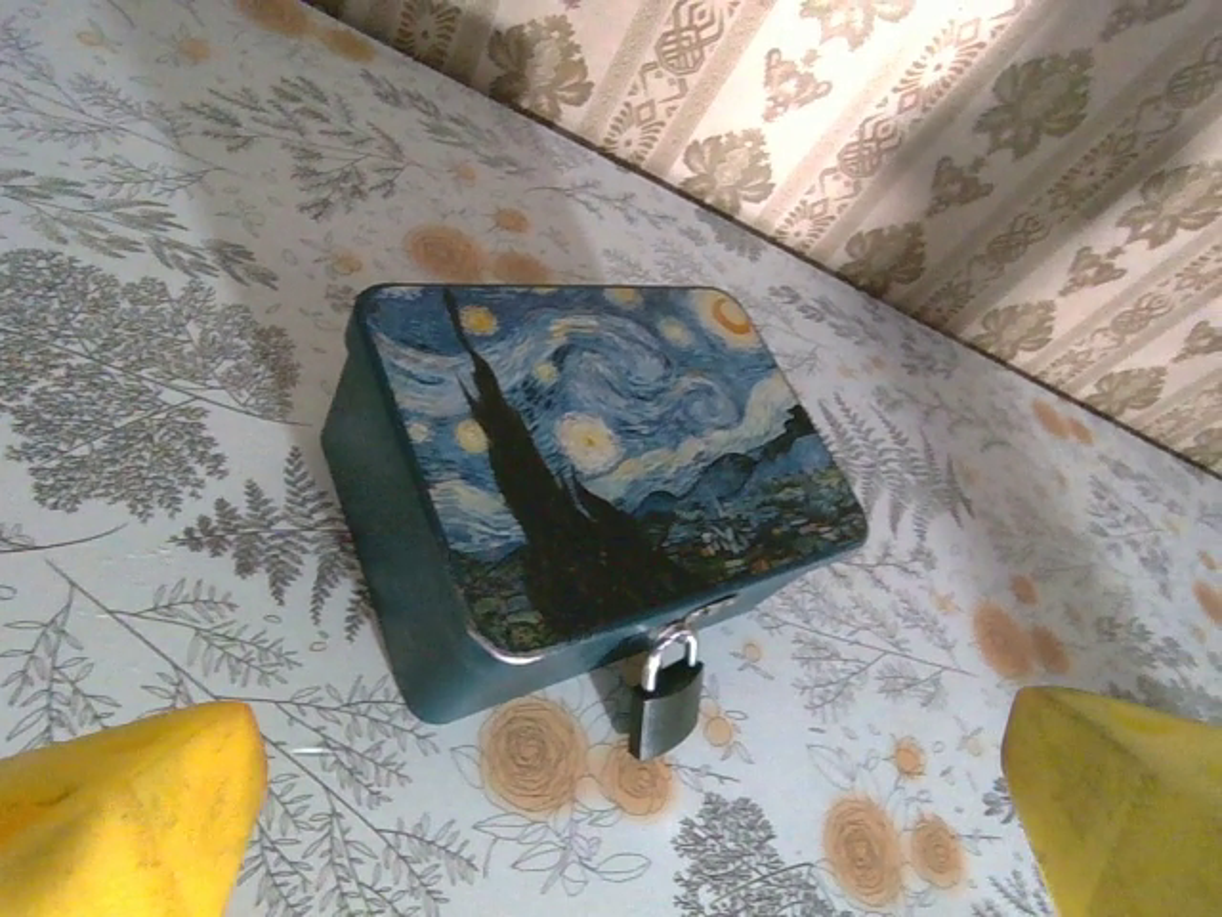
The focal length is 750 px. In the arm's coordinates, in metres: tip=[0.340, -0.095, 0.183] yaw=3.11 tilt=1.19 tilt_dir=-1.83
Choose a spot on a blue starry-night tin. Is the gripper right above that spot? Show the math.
Blue starry-night tin: at (594, 461)
Going straight down, the gripper lands at: (343, 909)
Offset right in the image: about 0.036 m
Offset up in the image: about 0.119 m
Image right, in the arm's axes = (cos(yaw), sin(yaw)) = (cos(3.11), sin(3.11)) = (-1.000, 0.032)
Image up, in the arm's axes = (-sin(yaw), cos(yaw)) = (-0.032, -1.000)
Move = offset right * image right + offset up * image up = 0.036 * (-1.000, 0.032) + 0.119 * (-0.032, -1.000) = (-0.040, -0.118) m
Target = tip + move = (0.340, -0.095) + (-0.040, -0.118) = (0.300, -0.213) m
Distance to move = sqrt((-0.040)^2 + (-0.118)^2) = 0.125 m
Lined up (within 0.02 m)? 0.125 >= 0.02, so no
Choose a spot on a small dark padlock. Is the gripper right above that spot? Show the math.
Small dark padlock: at (669, 705)
Going straight down, the gripper lands at: (343, 909)
Offset right in the image: about 0.093 m
Offset up in the image: about 0.066 m
Image right, in the arm's axes = (cos(yaw), sin(yaw)) = (cos(3.11), sin(3.11)) = (-1.000, 0.032)
Image up, in the arm's axes = (-sin(yaw), cos(yaw)) = (-0.032, -1.000)
Move = offset right * image right + offset up * image up = 0.093 * (-1.000, 0.032) + 0.066 * (-0.032, -1.000) = (-0.095, -0.063) m
Target = tip + move = (0.340, -0.095) + (-0.095, -0.063) = (0.245, -0.158) m
Distance to move = sqrt((-0.095)^2 + (-0.063)^2) = 0.114 m
Lined up (within 0.02 m)? 0.114 >= 0.02, so no
